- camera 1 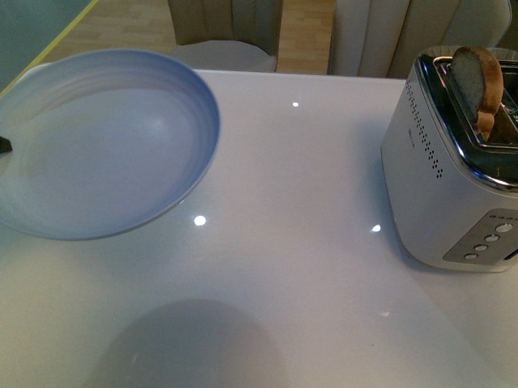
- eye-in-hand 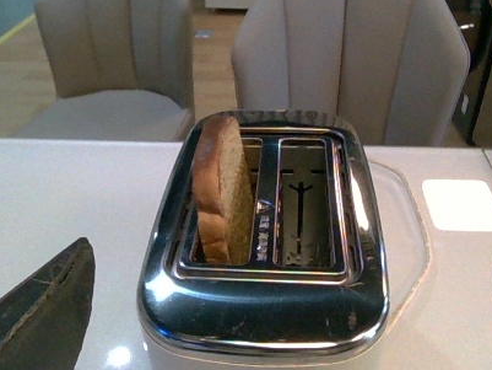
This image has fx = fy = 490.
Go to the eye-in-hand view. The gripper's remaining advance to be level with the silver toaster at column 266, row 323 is 10.6cm.
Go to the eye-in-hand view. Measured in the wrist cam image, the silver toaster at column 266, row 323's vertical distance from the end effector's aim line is 14.5cm down.
